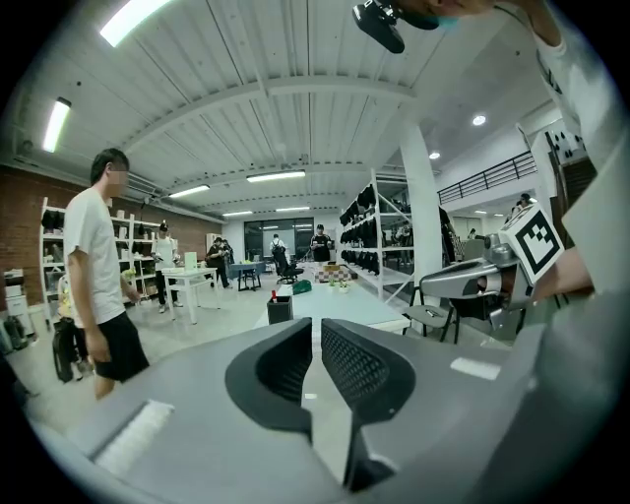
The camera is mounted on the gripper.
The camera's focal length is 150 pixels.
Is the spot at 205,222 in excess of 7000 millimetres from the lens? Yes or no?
No.
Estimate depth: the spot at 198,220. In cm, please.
419.9 centimetres.
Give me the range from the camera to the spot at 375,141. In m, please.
2.184 metres.
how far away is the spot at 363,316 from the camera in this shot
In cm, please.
62.4 centimetres.
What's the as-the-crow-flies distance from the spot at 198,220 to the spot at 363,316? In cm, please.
566.7 centimetres.
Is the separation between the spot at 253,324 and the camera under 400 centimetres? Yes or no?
Yes.
